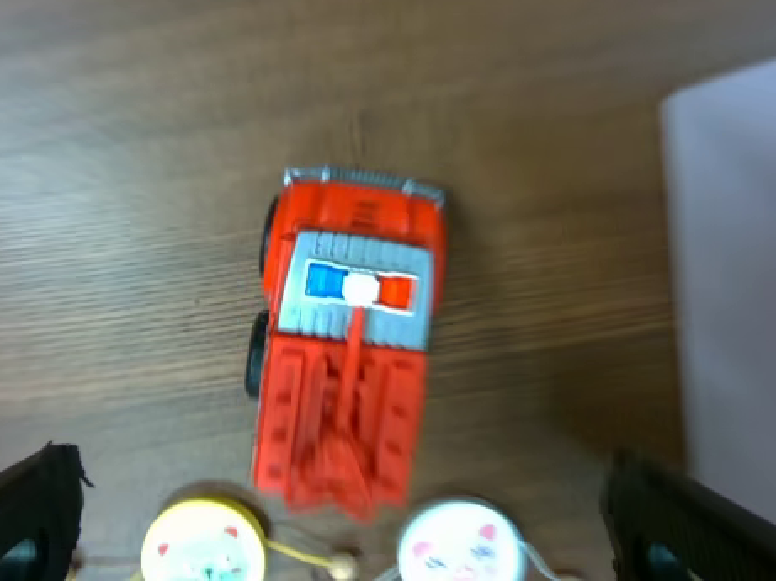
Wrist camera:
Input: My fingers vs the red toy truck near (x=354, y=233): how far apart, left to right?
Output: right: 3 millimeters
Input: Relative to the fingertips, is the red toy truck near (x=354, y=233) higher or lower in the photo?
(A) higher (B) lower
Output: A
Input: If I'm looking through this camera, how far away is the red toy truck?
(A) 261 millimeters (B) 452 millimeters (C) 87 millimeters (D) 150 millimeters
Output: D
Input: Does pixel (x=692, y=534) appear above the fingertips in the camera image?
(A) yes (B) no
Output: B
